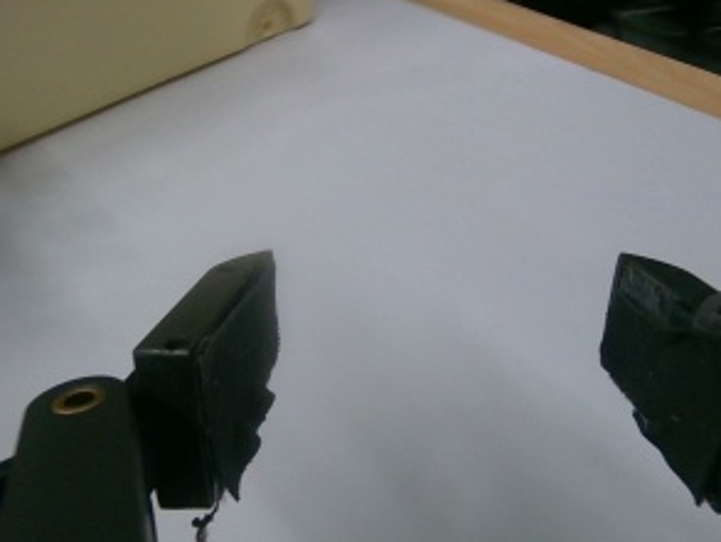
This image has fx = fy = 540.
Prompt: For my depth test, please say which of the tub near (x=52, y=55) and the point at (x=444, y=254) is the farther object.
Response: The tub near (x=52, y=55)

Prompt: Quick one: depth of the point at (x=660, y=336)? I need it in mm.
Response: Around 81 mm

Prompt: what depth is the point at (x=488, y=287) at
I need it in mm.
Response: Around 264 mm

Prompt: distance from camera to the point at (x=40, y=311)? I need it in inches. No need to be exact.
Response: Around 11 in

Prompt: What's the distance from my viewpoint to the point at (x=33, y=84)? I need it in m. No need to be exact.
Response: Around 0.34 m

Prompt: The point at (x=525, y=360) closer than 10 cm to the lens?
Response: No

